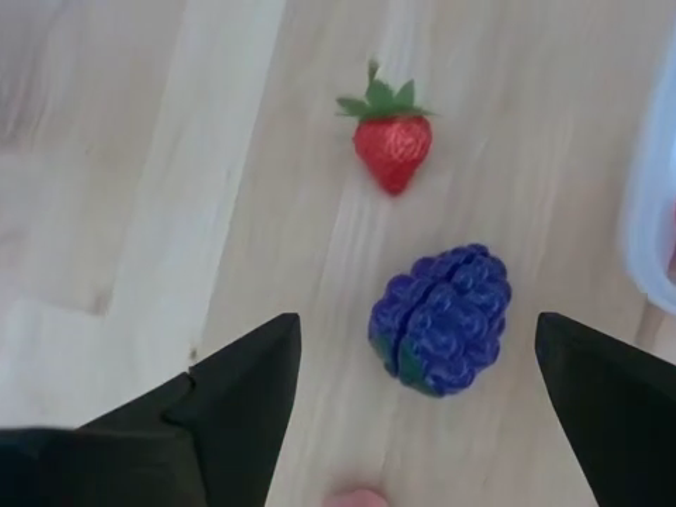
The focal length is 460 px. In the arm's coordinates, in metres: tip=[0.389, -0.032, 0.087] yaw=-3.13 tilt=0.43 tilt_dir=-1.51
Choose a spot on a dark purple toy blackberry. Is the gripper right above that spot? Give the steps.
Dark purple toy blackberry: pixel (441, 320)
Going straight down, the gripper lands at: (414, 324)
Offset right in the image ≈ 0.010 m
Offset up in the image ≈ 0.001 m
Image right, in the arm's axes = (cos(yaw), sin(yaw)) = (cos(-3.13), sin(-3.13)) = (-1.000, -0.012)
Image up, in the arm's axes = (-sin(yaw), cos(yaw)) = (0.012, -1.000)
Move = offset right * image right + offset up * image up = 0.010 * (-1.000, -0.012) + 0.001 * (0.012, -1.000) = (-0.010, -0.001) m
New position = tip + move = (0.389, -0.032) + (-0.010, -0.001) = (0.379, -0.033) m
Distance to move = sqrt((-0.010)^2 + (-0.001)^2) = 0.010 m
Lined up (within 0.02 m)? 0.010 < 0.02, so yes
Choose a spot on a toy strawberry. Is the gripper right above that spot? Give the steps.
Toy strawberry: pixel (392, 141)
Going straight down, the gripper lands at: (414, 324)
Offset right in the image ≈ -0.007 m
Offset up in the image ≈ 0.069 m
Image right, in the arm's axes = (cos(yaw), sin(yaw)) = (cos(-3.13), sin(-3.13)) = (-1.000, -0.012)
Image up, in the arm's axes = (-sin(yaw), cos(yaw)) = (0.012, -1.000)
Move = offset right * image right + offset up * image up = -0.007 * (-1.000, -0.012) + 0.069 * (0.012, -1.000) = (0.008, -0.069) m
New position = tip + move = (0.389, -0.032) + (0.008, -0.069) = (0.397, -0.101) m
Distance to move = sqrt(0.008^2 + (-0.069)^2) = 0.069 m
Lined up (within 0.02 m)? 0.069 >= 0.02, so no
